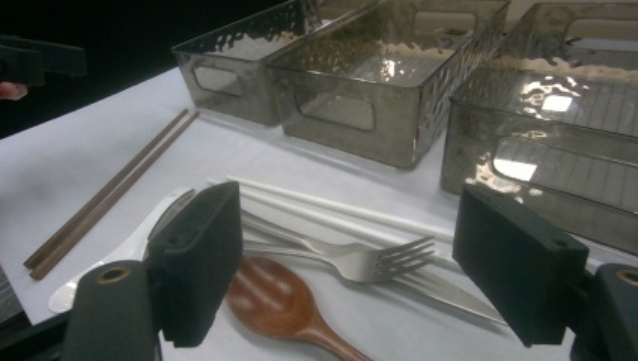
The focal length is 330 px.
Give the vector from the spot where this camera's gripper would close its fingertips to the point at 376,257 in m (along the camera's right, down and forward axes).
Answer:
(0.028, 0.042, 0.094)

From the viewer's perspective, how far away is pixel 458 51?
27.6 cm

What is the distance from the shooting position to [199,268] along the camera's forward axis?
6.7 cm

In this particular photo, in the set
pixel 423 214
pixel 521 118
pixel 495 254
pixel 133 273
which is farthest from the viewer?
pixel 423 214

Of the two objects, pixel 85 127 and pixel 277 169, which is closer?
pixel 277 169

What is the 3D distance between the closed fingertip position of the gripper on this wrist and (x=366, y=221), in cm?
13.7

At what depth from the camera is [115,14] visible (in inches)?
22.97

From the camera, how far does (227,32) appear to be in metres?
0.458

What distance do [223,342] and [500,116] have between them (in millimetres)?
208

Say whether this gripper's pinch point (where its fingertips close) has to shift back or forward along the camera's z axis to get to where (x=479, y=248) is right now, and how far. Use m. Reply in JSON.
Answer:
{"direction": "back", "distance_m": 0.025}

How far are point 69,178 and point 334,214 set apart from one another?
0.948ft

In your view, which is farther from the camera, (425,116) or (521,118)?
(425,116)

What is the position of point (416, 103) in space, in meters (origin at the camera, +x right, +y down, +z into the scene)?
(0.072, -0.057, 0.242)

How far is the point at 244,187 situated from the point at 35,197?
0.215 metres

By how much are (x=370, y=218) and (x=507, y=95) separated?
0.235 meters

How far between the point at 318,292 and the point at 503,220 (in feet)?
0.482

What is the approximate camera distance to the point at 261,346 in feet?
0.597

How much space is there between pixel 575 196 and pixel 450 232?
7.4 cm

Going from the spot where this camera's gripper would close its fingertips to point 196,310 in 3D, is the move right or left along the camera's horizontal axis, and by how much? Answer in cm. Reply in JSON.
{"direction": "left", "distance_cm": 3.4}

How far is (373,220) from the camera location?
0.800 ft

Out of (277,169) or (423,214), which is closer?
(423,214)

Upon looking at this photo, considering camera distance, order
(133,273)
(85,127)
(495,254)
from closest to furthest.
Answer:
1. (133,273)
2. (495,254)
3. (85,127)

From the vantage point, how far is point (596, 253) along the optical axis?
0.198 m

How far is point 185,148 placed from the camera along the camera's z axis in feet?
1.183

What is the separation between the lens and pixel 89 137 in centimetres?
40.7

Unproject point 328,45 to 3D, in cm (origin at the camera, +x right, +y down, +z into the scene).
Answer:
(1.2, -15.8, 38.2)

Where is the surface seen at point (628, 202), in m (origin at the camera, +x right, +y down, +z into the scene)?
(0.171, 0.012, 0.180)
